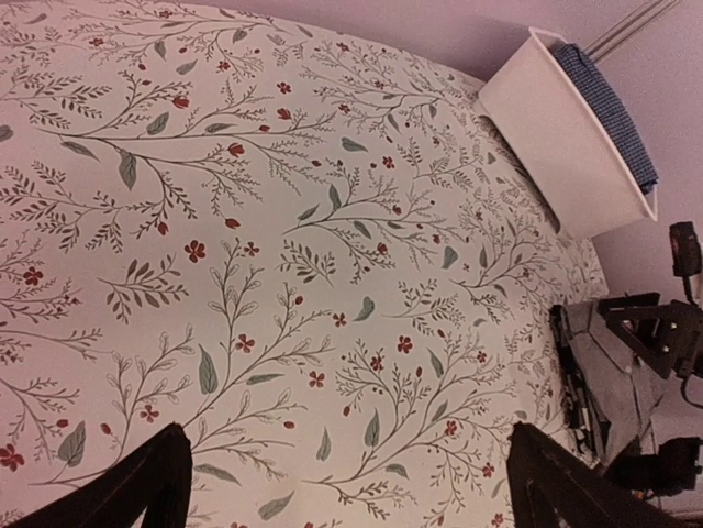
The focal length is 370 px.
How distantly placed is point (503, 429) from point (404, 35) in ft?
1.86

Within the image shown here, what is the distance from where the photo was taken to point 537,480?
0.244ft

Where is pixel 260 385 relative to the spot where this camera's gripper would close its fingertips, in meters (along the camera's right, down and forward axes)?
(-0.064, 0.040, 0.164)

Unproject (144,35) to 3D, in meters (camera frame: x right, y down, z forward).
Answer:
(-0.217, -0.237, 0.309)

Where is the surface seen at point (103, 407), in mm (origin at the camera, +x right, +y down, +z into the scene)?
(-161, 97, 198)

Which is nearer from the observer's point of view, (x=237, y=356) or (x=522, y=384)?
(x=237, y=356)

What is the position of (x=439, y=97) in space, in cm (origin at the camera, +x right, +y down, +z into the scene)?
(14.0, -24.7, 52.4)

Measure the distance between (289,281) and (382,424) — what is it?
0.469 feet

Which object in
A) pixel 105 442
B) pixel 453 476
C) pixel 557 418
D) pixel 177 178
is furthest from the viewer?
pixel 557 418

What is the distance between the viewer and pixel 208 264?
0.27m

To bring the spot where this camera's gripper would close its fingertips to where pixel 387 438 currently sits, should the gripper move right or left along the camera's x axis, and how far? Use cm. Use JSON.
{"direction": "right", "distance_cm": 3.2}

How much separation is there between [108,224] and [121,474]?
0.23m

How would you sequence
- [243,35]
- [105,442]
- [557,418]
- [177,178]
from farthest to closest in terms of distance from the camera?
[557,418] > [243,35] > [177,178] > [105,442]

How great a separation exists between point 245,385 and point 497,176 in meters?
0.45

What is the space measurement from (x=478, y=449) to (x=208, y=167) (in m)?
0.37

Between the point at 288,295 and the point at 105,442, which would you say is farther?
the point at 288,295

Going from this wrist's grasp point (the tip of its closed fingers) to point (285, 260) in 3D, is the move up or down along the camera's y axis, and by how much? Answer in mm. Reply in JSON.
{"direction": "up", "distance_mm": 51}

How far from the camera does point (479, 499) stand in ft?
1.01

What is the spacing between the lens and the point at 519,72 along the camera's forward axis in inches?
18.29

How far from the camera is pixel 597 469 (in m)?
0.41

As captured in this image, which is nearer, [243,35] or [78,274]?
[78,274]

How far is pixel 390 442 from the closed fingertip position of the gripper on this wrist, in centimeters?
22.4

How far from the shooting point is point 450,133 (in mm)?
498

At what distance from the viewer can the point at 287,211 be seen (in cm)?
32.2

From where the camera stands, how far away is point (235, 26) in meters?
0.37

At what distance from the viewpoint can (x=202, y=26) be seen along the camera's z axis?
35.1 cm

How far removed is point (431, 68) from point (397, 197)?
302 mm
